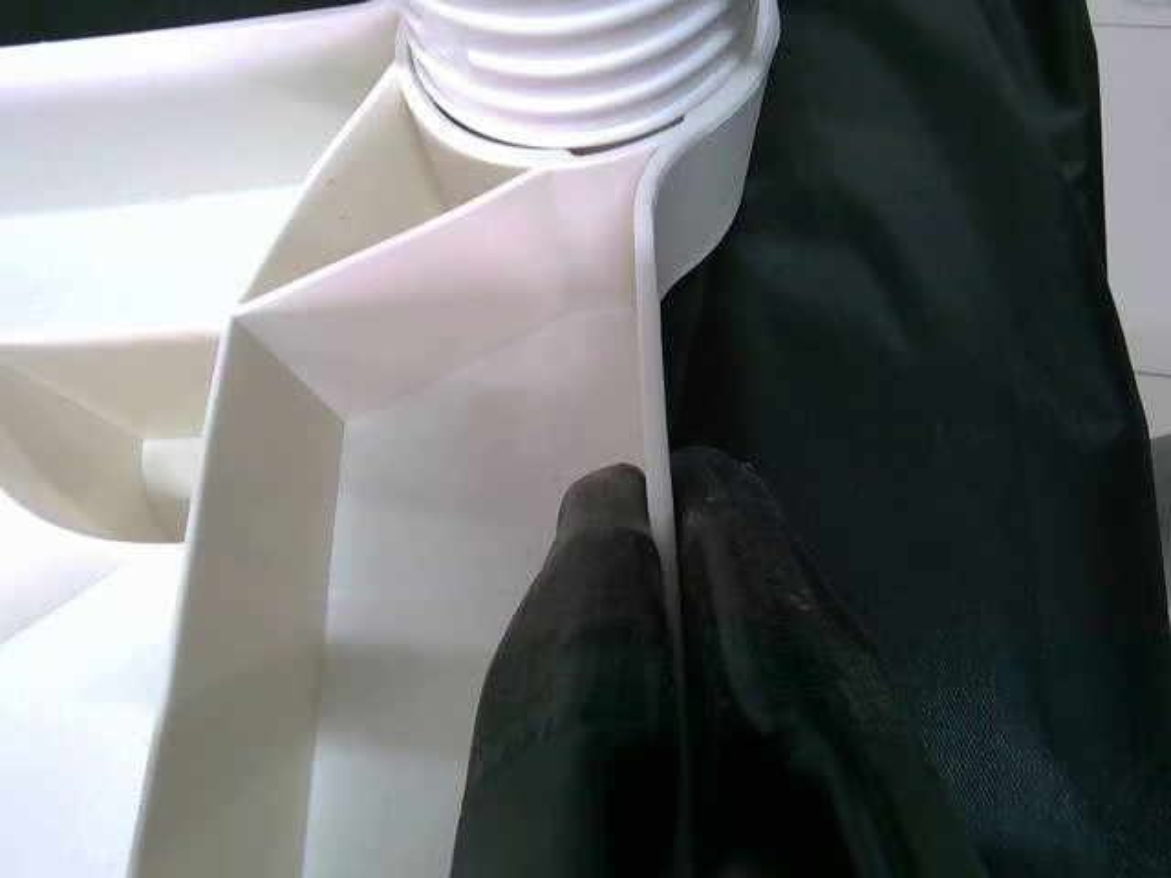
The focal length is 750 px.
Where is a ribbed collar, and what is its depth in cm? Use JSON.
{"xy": [586, 74], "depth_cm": 10.6}
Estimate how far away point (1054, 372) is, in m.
0.123
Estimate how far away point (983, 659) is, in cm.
11.1
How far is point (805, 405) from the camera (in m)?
0.127
